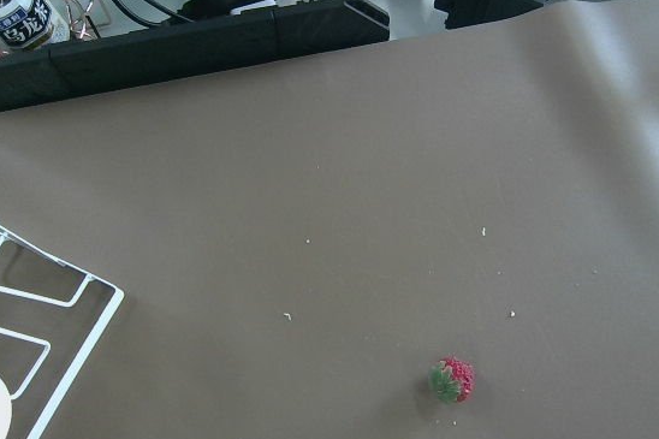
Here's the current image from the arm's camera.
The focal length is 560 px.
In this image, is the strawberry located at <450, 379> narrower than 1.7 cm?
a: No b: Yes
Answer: a
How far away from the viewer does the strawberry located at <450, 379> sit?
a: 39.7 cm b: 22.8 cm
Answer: a
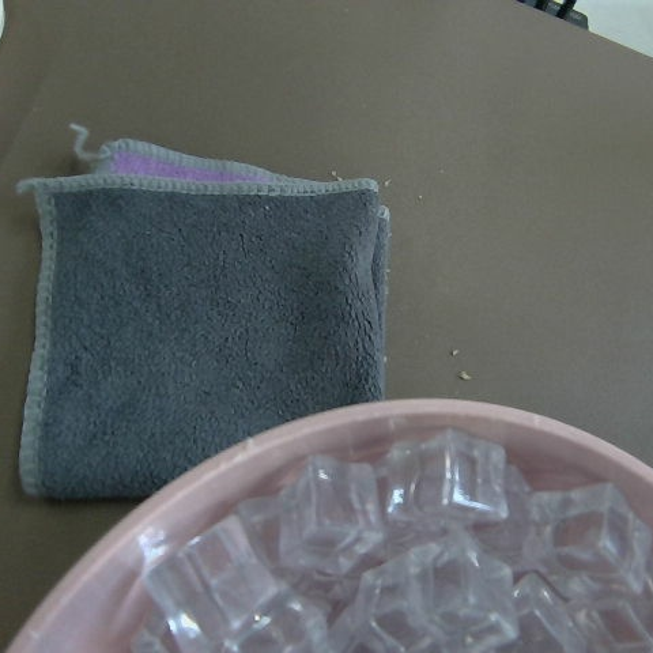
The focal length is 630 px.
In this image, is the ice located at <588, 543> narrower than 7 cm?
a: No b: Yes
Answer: b
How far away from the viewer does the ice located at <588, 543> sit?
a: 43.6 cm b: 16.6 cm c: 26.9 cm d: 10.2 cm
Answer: b
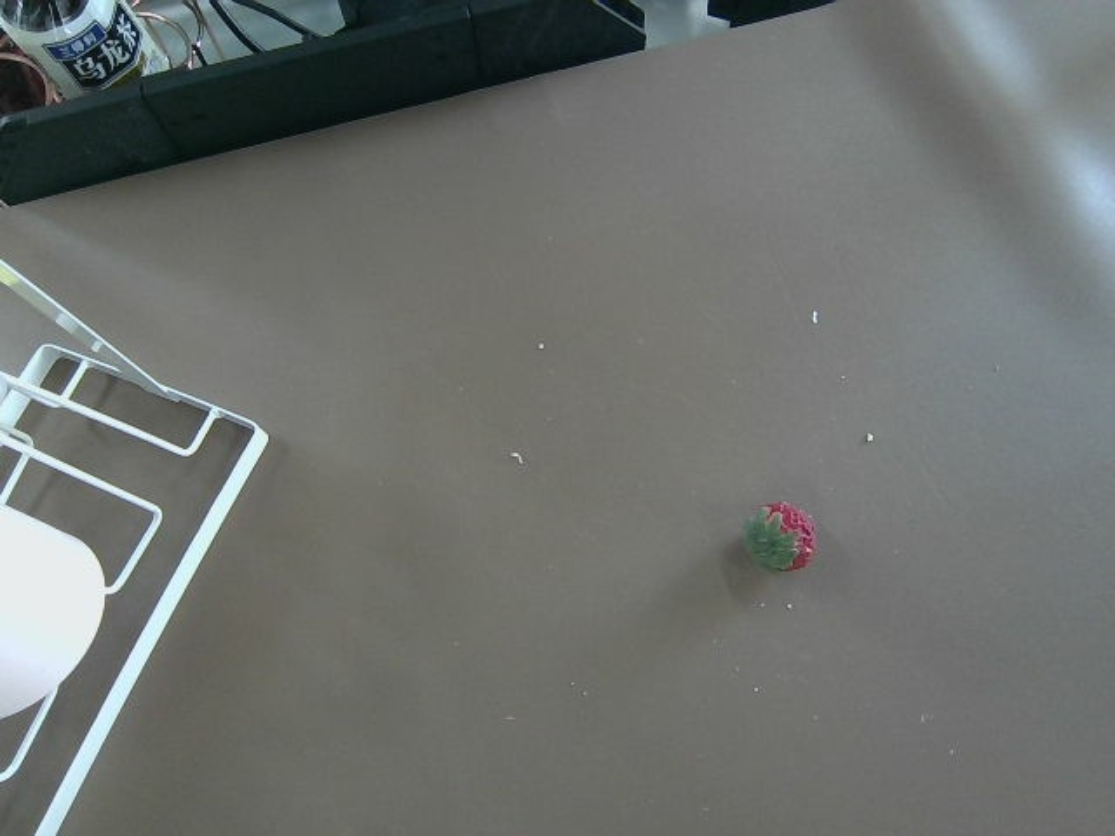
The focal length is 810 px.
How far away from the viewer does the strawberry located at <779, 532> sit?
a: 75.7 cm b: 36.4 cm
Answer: b
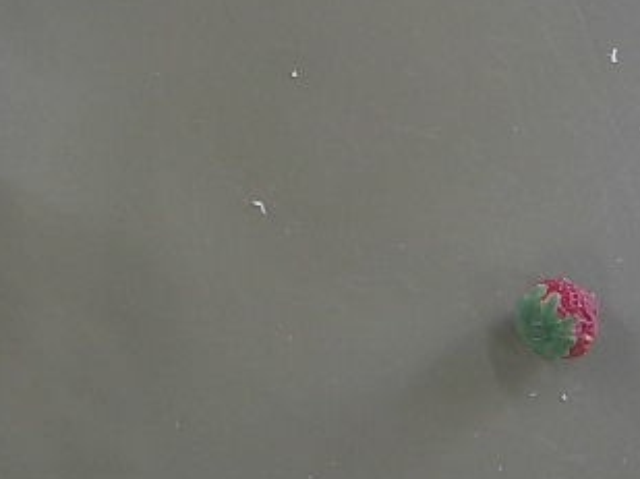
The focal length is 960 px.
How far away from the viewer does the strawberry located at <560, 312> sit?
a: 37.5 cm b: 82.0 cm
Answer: a
